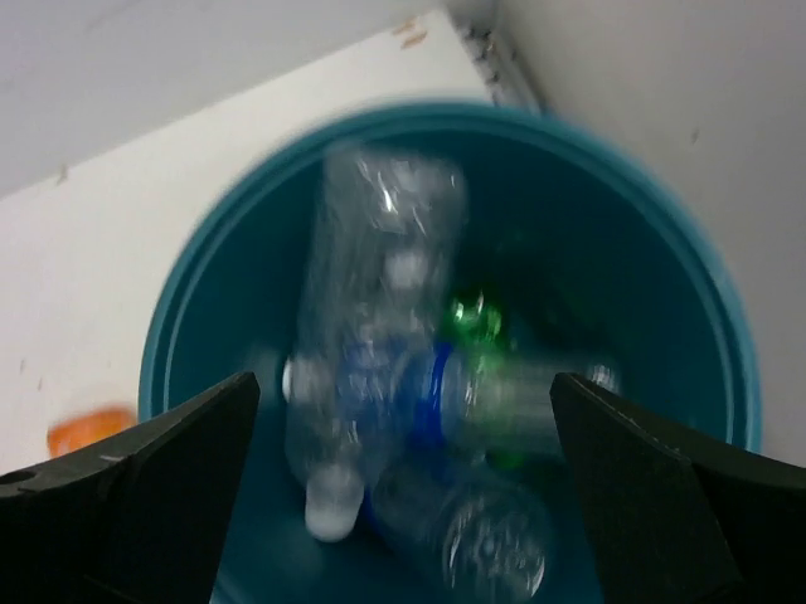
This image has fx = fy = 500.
In camera coordinates, the white cap located at [334, 490] has a depth of 9.7 inches.
Measured left/right from the fingertips, the white cap located at [334, 490] sits 1.4 inches left.
For alignment with the bin located at [569, 220], the direction of travel is right.
